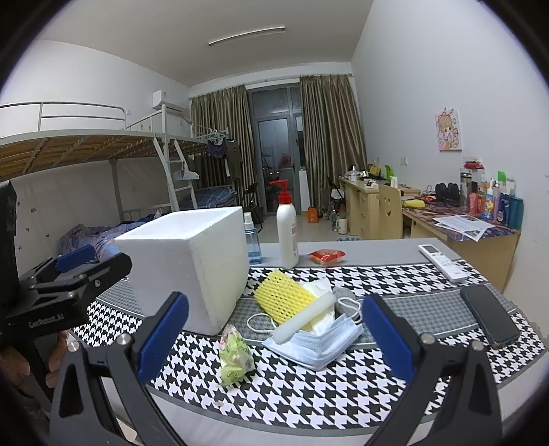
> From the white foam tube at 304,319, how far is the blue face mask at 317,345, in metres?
0.06 m.
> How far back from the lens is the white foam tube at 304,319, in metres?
0.27 m.
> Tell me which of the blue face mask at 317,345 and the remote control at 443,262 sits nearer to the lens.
The blue face mask.
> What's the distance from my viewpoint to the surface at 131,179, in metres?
2.40 m.
